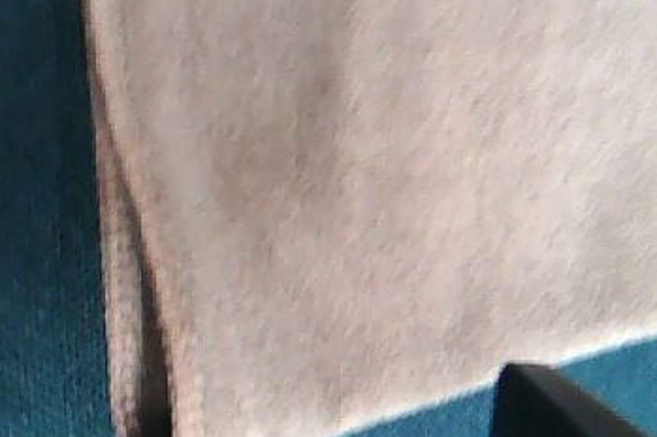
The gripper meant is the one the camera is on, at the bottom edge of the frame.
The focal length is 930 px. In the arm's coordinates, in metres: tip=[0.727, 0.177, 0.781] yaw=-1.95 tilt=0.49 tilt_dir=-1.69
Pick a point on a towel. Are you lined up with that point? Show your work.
Towel: pixel (460, 55)
Going straight down, the gripper lands at: (104, 321)
Error right in the image ≈ 0.073 m
Error up in the image ≈ 0.043 m
Image right, in the arm's axes = (cos(yaw), sin(yaw)) = (cos(-1.95), sin(-1.95)) = (-0.370, -0.929)
Image up, in the arm's axes = (-sin(yaw), cos(yaw)) = (0.929, -0.370)
Move = error right × image right + error up × image up = 0.073 × (-0.370, -0.929) + 0.043 × (0.929, -0.370) = (0.013, -0.084) m
New position = tip + move = (0.727, 0.177) + (0.013, -0.084) = (0.740, 0.093) m
Distance to move = √(0.013² + (-0.084)²) = 0.085 m
Lined up (within 0.02 m)? 0.085 ≥ 0.02, so no
